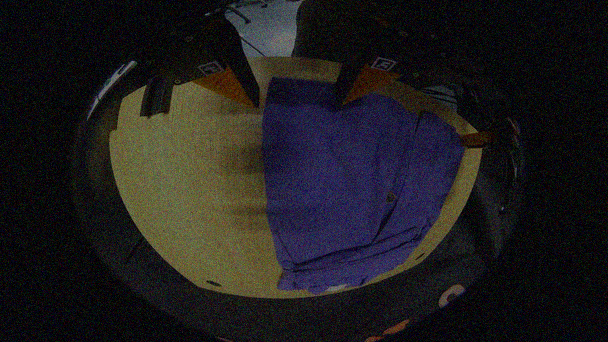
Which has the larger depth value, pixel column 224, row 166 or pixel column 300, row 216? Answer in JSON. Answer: {"result": "pixel column 300, row 216"}
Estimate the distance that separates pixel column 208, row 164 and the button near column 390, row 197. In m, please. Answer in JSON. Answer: {"result_m": 0.253}
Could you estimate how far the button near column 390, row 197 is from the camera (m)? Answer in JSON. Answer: {"result_m": 0.195}
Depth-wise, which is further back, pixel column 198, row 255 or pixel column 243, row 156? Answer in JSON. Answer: {"result": "pixel column 198, row 255"}
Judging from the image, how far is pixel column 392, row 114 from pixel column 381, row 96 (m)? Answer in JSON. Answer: {"result_m": 0.030}
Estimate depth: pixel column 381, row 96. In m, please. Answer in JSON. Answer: {"result_m": 0.154}
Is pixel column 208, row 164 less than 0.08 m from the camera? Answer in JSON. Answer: {"result": false}
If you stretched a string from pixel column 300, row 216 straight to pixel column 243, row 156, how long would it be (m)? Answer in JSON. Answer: {"result_m": 0.116}
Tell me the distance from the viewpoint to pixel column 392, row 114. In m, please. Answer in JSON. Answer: {"result_m": 0.160}
